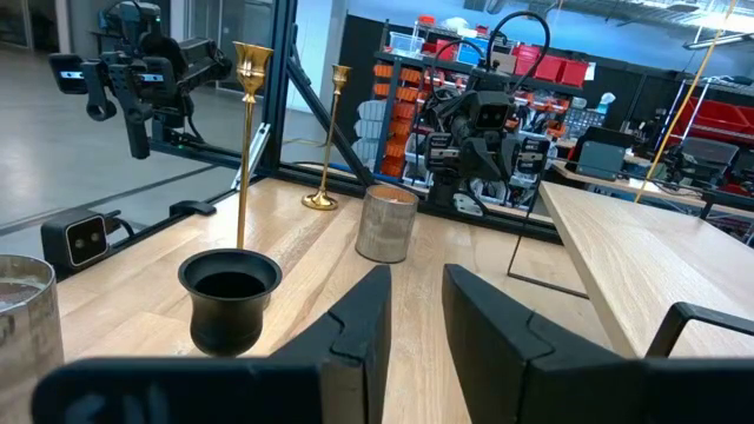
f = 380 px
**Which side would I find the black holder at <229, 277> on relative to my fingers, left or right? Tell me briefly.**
Hmm, left.

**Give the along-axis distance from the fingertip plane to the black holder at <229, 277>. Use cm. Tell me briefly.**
2.8 centimeters along the approach axis.

